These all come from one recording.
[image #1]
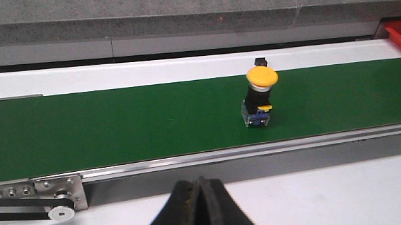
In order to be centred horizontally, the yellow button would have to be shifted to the left.
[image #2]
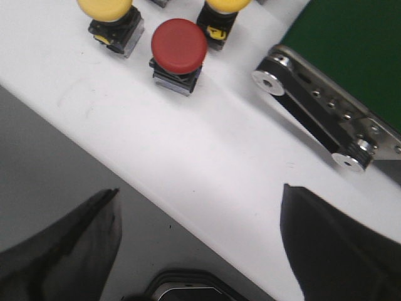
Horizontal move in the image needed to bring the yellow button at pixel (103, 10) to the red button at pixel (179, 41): right.
